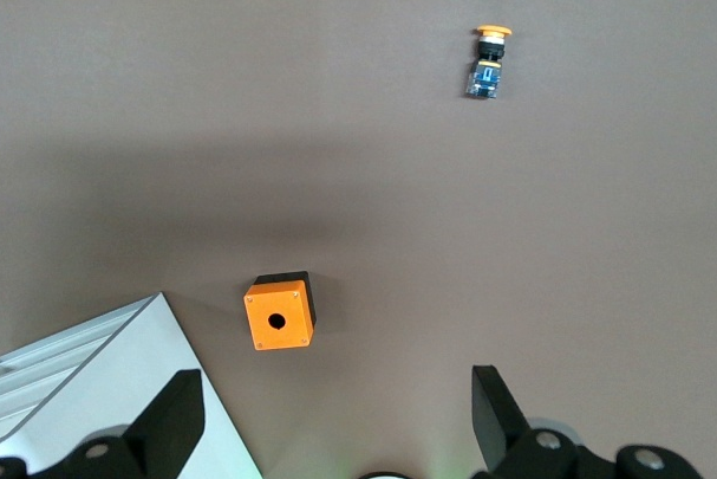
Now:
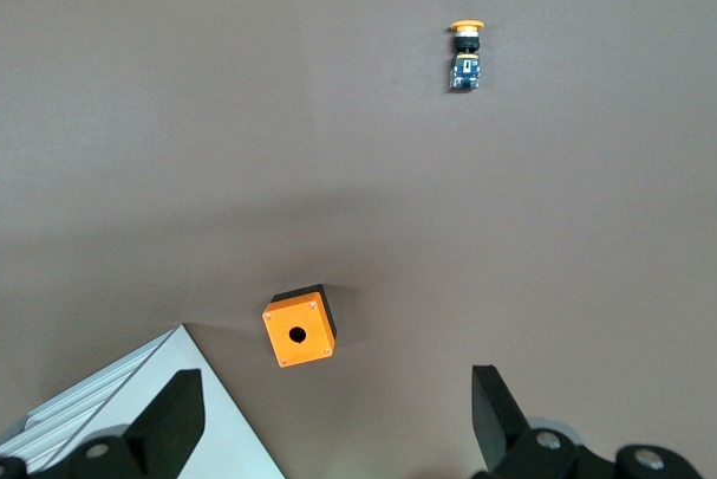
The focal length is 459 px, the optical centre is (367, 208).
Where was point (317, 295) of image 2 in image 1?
[301, 283]
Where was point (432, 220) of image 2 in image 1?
[428, 224]
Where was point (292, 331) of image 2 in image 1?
[272, 317]
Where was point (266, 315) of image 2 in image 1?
[247, 297]
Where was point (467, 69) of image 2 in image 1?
[487, 77]
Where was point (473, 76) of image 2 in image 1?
[492, 85]
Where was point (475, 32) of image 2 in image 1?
[501, 39]
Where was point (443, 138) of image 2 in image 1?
[451, 144]
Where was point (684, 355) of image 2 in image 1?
[652, 386]
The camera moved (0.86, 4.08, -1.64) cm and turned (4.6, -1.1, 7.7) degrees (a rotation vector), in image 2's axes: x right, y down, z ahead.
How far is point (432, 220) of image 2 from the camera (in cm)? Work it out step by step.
In image 1: (428, 224)
Lens distortion: small
Corrected for the turn = (428, 224) rotated by (-4.6, 1.1, -7.7) degrees = (441, 252)
Parallax in y = 252 - 220 = 32 px
Pixels from centre = 252 - 208 = 44 px
Depth = (focal length × move down - pixels from centre × move ahead) / parallax = (459 × 4.08 - 44 × (-1.64)) / 32 = (1872.72 - (-72.16)) / 32 = 1944.88 / 32 = 60.8 cm
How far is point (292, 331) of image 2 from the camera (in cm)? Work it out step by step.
In image 1: (272, 317)
Lens distortion: small
Corrected for the turn = (272, 317) rotated by (-4.6, 1.1, -7.7) degrees = (297, 368)
Parallax in y = 368 - 331 = 37 px
Pixels from centre = 368 - 208 = 160 px
Depth = (focal length × move down - pixels from centre × move ahead) / parallax = (459 × 4.08 - 160 × (-1.64)) / 37 = (1872.72 - (-262.4)) / 37 = 2135.12 / 37 = 57.7 cm
